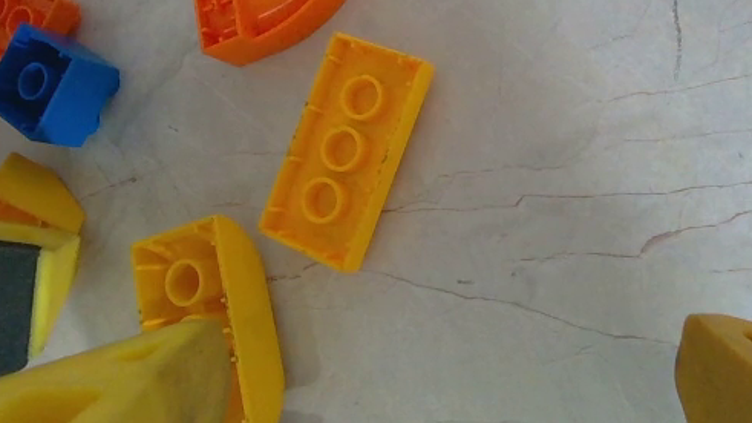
(1) Suppose the small blue brick at [48, 88] gets flicked horizontally so it crosses the whole picture before leaving. Does it go left or right?
Solution: Right
(2) Measuring distance in pixels from the image's bottom edge, which of the small blue brick at [48, 88] or the yellow block at [334, 180] is closer?
Solution: The yellow block
(3) If the picture were flipped upside down, would the yellow block at [334, 180] be below the small blue brick at [48, 88]?
Solution: No
(4) Starting at the yellow block at [334, 180] and applying the offset to the small blue brick at [48, 88] twice, on which side of the small blue brick at [48, 88] do you land, right or left?
Solution: Left
